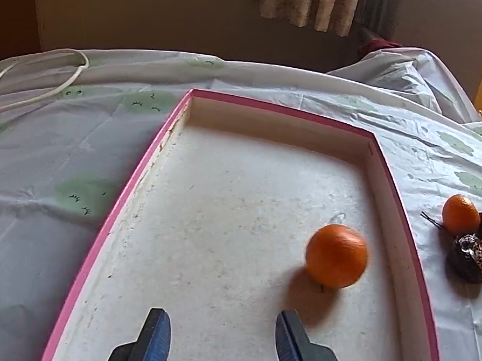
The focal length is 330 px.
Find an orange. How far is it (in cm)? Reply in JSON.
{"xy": [335, 255], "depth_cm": 18.0}
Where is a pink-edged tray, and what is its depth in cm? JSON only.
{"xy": [212, 221], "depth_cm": 22.2}
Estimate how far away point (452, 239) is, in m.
0.249
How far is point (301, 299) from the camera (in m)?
0.189
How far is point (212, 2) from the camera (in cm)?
103.3
